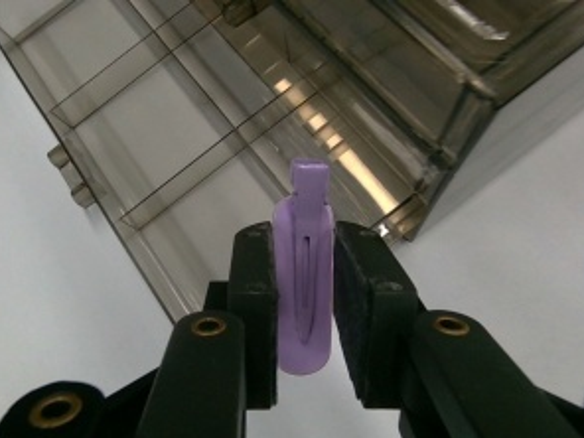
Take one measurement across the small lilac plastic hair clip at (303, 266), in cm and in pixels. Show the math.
Real size ≈ 4.9 cm
Edge pixels: (303, 158), (303, 373)
Size in pixels = 373 - 158 = 215 px
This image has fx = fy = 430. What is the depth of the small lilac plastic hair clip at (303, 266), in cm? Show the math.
Depth = focal length × real size / size in pixels = 430 × 4.9 / 215 = 9.8 cm
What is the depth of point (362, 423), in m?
0.165
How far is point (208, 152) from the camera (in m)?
0.203
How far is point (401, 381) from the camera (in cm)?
7.9
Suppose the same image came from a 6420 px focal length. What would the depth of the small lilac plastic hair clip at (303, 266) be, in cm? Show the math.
Depth = focal length × real size / size in pixels = 6420 × 4.9 / 215 = 146.3 cm
